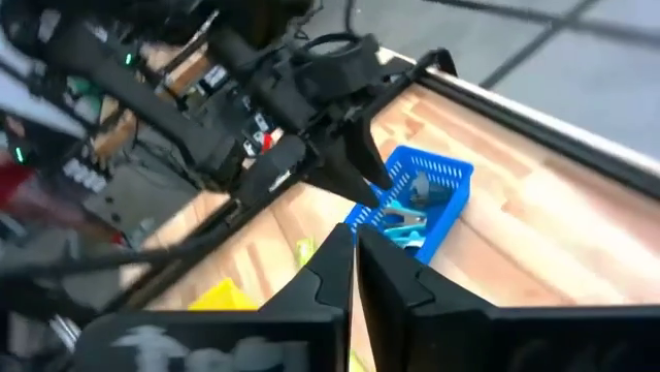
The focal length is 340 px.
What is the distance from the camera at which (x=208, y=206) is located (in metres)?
0.699

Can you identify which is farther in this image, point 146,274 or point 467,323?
point 146,274

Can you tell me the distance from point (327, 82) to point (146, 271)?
60.4cm

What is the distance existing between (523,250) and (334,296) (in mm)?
374

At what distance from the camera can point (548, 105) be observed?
1.432 m

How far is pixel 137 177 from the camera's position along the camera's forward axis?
1689 mm

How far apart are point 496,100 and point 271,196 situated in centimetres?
39.7

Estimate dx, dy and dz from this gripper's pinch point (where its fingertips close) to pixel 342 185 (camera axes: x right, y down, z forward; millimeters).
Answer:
(2, -19, 173)

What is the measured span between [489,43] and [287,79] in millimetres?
1981

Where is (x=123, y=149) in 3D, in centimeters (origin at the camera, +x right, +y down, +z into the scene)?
(-93.9, -16.5, 152.9)

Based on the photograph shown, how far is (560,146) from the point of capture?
396 mm

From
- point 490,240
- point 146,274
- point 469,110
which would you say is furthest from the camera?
point 146,274

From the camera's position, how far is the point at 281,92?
0.820ft

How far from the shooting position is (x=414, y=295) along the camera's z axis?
0.209 feet

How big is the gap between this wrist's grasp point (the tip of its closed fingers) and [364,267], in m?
0.017

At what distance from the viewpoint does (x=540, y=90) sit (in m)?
1.493

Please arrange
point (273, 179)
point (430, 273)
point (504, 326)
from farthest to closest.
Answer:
point (273, 179) > point (430, 273) > point (504, 326)

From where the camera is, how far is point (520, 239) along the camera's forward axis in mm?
374

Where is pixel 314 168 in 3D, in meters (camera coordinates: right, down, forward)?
(-0.011, -0.013, 0.275)

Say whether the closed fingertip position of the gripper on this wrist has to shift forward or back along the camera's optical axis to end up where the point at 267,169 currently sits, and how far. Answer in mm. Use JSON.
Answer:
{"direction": "forward", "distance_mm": 121}

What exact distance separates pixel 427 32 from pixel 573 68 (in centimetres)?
98.0

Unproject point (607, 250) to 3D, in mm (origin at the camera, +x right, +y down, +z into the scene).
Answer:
(278, 65, 330)

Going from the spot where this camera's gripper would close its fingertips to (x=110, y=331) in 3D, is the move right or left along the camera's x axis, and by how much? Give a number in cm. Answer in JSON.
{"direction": "left", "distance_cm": 3.2}

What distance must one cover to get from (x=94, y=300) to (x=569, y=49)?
1.998 metres

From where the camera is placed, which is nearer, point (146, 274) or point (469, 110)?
point (469, 110)

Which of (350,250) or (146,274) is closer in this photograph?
(350,250)

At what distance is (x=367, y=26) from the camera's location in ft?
8.626
